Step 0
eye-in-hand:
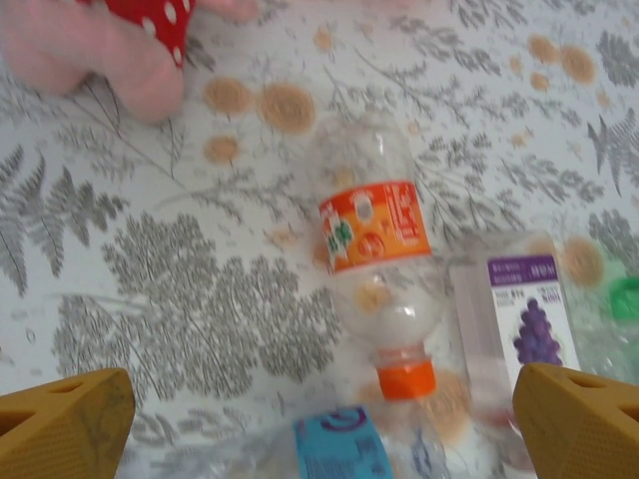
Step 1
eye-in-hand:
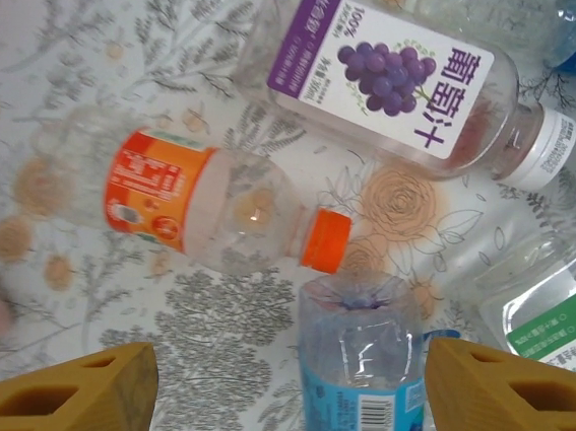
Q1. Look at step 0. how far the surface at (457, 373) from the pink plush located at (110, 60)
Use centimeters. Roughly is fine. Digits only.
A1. 27

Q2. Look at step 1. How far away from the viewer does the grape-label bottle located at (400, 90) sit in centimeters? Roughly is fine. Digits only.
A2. 18

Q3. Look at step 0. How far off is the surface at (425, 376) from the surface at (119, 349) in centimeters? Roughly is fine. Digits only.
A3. 16

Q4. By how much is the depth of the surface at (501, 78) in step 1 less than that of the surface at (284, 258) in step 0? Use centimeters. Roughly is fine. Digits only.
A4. 7

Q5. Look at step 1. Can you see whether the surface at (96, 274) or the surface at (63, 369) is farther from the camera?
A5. surface at (96, 274)

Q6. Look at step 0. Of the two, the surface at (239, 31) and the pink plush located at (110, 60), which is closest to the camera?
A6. pink plush located at (110, 60)

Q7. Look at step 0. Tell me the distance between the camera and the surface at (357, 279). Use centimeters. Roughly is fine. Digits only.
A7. 21

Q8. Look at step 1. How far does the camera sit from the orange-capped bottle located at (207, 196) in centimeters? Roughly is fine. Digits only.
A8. 18

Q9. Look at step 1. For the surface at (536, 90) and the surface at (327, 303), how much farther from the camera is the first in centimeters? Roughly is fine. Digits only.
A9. 4

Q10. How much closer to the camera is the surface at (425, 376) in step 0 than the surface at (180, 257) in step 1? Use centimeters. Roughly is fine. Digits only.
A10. 3

